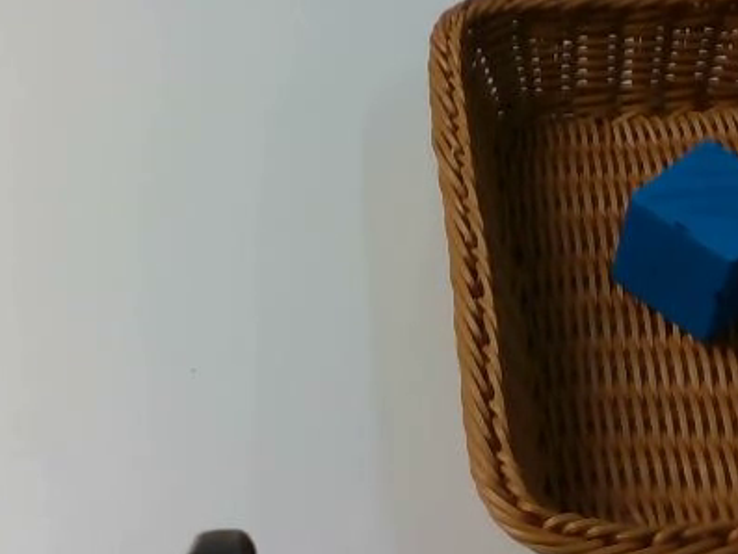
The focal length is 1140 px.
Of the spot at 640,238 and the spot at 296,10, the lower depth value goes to the spot at 640,238.
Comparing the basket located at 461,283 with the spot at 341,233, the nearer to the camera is the basket located at 461,283.
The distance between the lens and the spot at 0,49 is 0.656m.
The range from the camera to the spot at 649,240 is 0.474m.
